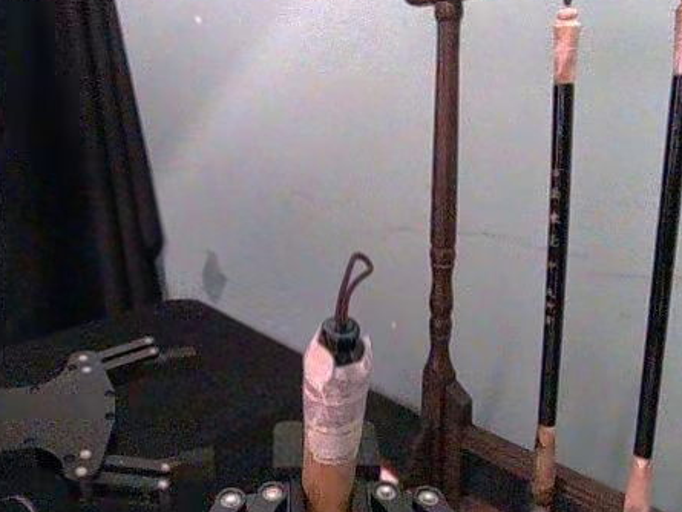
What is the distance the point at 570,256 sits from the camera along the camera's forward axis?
41.0 cm

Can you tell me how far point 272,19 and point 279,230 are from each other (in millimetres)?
220

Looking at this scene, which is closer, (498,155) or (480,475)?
(480,475)

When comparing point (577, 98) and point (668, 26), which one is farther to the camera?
point (577, 98)

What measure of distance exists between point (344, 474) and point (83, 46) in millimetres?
858

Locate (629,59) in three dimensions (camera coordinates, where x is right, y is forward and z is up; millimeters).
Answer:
(163, 351, 112)

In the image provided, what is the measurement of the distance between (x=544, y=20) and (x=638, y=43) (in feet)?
0.20

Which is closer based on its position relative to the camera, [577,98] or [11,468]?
[11,468]

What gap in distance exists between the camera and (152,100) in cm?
82.5

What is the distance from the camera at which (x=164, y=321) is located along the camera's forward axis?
31.41 inches

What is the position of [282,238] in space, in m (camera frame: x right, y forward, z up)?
(-0.065, 0.663, 0.020)

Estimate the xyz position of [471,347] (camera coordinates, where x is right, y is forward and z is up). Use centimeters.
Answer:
(10.3, 49.3, -7.3)

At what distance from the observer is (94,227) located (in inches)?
34.56

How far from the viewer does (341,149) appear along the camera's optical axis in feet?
1.83

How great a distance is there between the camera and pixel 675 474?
39.3cm

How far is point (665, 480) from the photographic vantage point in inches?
15.68

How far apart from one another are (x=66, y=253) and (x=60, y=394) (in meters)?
0.62

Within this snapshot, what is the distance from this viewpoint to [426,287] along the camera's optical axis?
1.695 feet

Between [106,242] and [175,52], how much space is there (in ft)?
1.01

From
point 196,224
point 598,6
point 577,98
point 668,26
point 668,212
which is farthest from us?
point 196,224

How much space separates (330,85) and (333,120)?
1.25 inches

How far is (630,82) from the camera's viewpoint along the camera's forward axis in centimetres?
35.4

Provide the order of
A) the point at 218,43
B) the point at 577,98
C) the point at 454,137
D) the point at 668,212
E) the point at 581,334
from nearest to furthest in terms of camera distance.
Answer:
the point at 668,212
the point at 454,137
the point at 577,98
the point at 581,334
the point at 218,43
